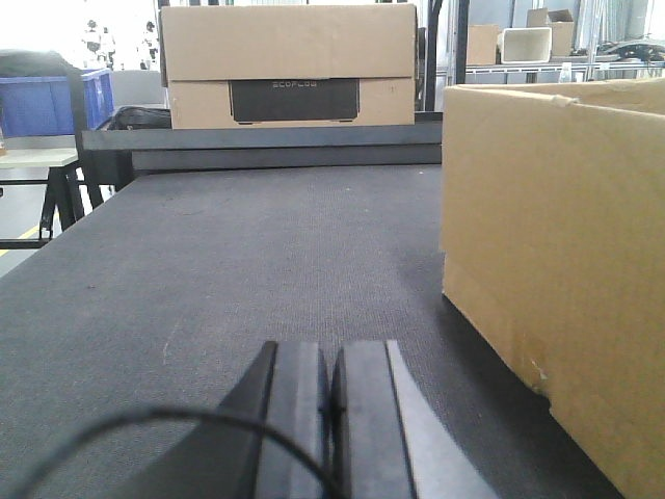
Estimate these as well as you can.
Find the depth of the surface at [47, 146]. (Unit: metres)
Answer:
1.624 metres
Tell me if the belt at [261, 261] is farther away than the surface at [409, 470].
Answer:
Yep
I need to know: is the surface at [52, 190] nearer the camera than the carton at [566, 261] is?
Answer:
Nope
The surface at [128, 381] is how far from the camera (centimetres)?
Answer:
38.3 centimetres
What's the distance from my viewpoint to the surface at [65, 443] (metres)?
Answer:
0.317 metres
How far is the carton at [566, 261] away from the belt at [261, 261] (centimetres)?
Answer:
37.2 centimetres
